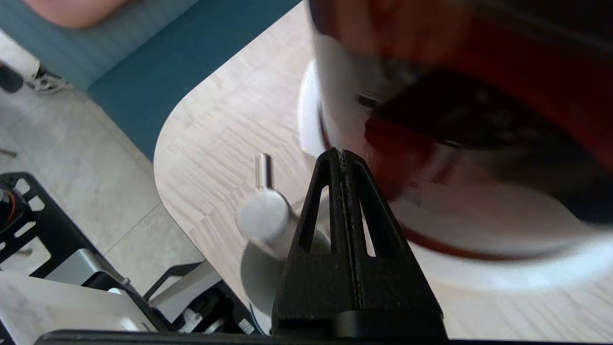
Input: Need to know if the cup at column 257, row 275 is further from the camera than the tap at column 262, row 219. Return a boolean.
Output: True
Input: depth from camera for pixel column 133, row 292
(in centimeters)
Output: 47.5cm.
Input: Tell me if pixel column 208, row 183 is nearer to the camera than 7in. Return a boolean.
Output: False
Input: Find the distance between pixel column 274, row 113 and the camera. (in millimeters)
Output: 473mm.
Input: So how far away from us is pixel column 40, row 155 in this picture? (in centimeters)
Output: 163.3cm.
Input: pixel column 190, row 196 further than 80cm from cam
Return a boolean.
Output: False
